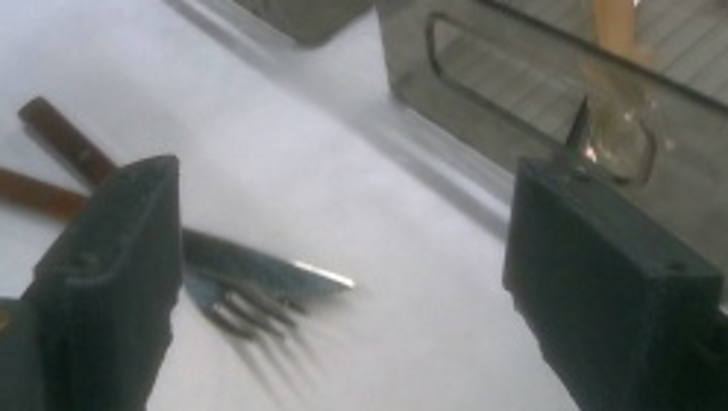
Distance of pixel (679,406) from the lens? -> 8 centimeters or so.
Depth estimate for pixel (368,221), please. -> Maybe 25 centimeters.
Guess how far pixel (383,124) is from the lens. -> Maybe 27 centimeters.
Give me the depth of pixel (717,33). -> 28 centimeters or so.
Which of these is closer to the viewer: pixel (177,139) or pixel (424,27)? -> Pixel (424,27), it seems.
